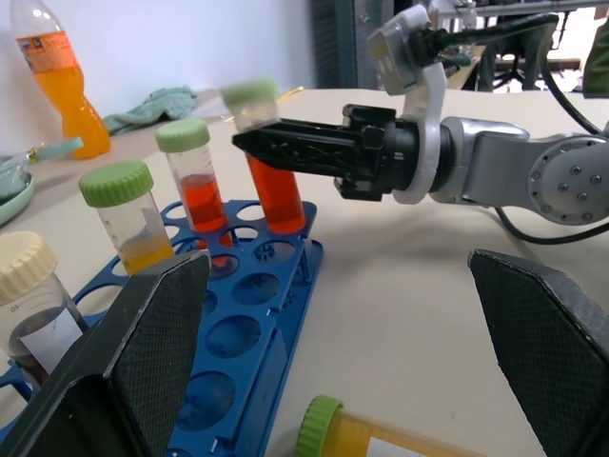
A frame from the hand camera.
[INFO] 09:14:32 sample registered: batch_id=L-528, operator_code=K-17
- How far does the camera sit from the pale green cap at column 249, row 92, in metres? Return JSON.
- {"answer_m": 0.224}
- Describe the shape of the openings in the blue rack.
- Round
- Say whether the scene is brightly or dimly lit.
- The scene is brightly lit, with a pale, well-lit tabletop.
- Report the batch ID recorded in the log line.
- The batch ID is L-528.
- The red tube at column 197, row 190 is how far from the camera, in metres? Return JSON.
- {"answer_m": 0.257}
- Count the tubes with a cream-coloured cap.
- Just one
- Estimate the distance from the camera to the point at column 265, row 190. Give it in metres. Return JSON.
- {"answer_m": 0.249}
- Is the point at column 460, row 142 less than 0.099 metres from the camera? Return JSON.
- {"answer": false}
